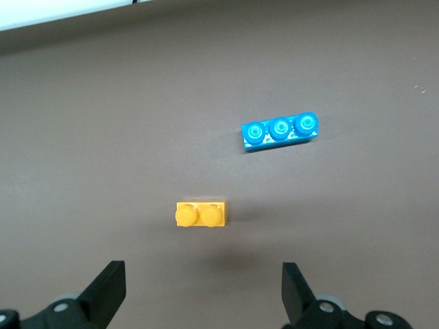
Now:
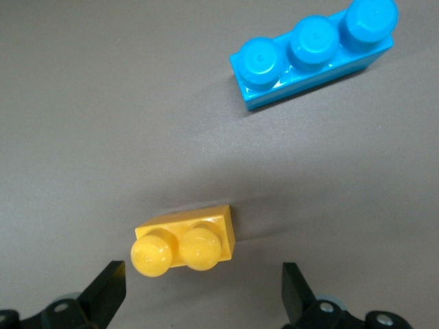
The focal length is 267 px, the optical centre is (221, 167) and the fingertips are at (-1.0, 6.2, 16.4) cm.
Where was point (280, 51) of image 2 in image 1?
[264, 129]
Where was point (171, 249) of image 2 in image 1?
[196, 214]
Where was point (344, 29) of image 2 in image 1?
[294, 125]
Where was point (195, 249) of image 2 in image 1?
[209, 216]
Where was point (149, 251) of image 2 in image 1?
[186, 213]
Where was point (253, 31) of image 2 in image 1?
[255, 111]
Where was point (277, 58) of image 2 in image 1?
[262, 132]
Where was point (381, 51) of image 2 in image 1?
[312, 136]
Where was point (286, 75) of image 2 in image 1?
[266, 139]
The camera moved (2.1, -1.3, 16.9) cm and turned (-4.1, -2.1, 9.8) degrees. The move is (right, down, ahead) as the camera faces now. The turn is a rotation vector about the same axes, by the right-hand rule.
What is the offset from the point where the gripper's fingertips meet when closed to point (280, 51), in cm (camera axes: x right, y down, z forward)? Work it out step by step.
Match in image 1: (264, 129)
Lens distortion: small
With the camera's turn undone = (264, 129) rotated by (4.1, 2.1, -9.8) degrees = (266, 101)
Parallax in y = 101 - 51 = 50 px
Pixels from centre = 101 - 167 = -66 px
Depth = (focal length × move down - pixels from centre × move ahead) / parallax = (267 × (-1.3) - (-66) × 16.9) / 50 = (-347.1 - (-1115.4)) / 50 = 768.3 / 50 = 15.4 cm
Right of the camera = (x - centre x) × depth / focal length = (280 - 221) × 15.4 / 267 = 3.4 cm
Down from the camera = (y - centre y) × depth / focal length = (51 - 167) × 15.4 / 267 = -6.7 cm
From the fingertips = (right, down, depth) - fingertips = (3.4, -6.7, 15.4) - (-1.0, 6.2, 16.4) = (4.4, -12.9, -1.0) cm
Between the fingers? no
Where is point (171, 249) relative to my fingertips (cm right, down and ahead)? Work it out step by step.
Match in image 1: (196, 214)
Lens distortion: small
With the camera's turn undone = (196, 214) rotated by (4.1, 2.1, -9.8) degrees = (213, 197)
Parallax in y = 197 - 249 = -52 px
Pixels from centre = 197 - 167 = 30 px
Depth = (focal length × move down - pixels from centre × move ahead) / parallax = (267 × (-1.3) - 30 × 16.9) / (-52) = (-347.1 - 507) / (-52) = -854.1 / (-52) = 16.4 cm
Right of the camera = (x - centre x) × depth / focal length = (171 - 221) × 16.4 / 267 = -3.1 cm
Down from the camera = (y - centre y) × depth / focal length = (249 - 167) × 16.4 / 267 = 5.0 cm
From the fingertips = (right, down, depth) - fingertips = (-3.1, 5.0, 16.4) - (-1.0, 6.2, 16.4) = (-2.1, -1.2, 0.0) cm
Between the fingers? maybe
